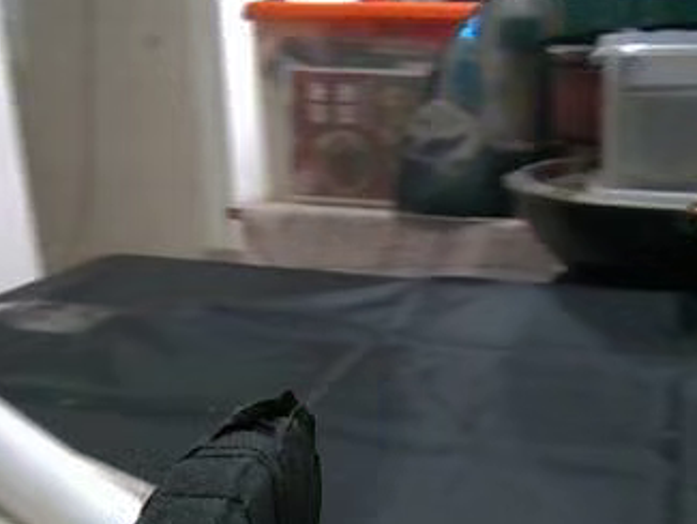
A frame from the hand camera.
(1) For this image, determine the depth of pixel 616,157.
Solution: About 78.4 cm
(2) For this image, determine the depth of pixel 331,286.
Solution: About 84.3 cm
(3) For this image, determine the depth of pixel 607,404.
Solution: About 52.3 cm
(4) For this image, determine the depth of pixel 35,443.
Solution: About 38.0 cm
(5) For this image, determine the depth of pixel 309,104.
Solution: About 125.0 cm
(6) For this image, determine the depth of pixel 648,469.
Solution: About 43.7 cm
